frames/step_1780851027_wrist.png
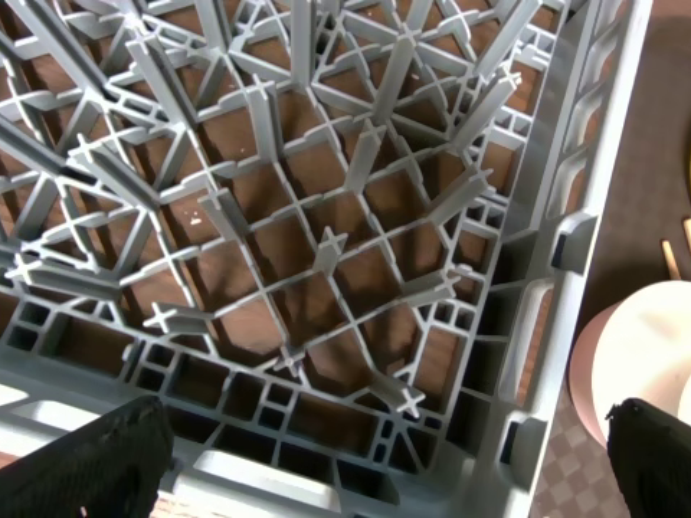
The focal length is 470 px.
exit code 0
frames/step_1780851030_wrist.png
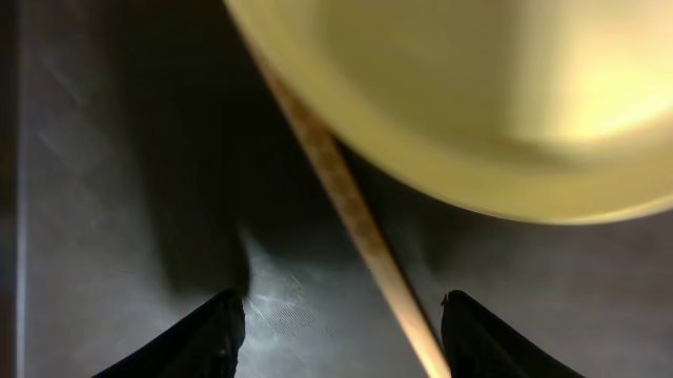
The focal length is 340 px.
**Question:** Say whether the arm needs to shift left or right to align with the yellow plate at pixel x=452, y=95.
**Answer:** Right

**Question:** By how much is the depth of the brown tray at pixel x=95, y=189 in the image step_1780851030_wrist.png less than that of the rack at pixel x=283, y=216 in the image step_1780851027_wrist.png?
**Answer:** 198 mm

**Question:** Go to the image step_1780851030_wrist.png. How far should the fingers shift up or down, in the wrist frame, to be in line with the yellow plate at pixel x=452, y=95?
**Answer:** Up by 54 mm

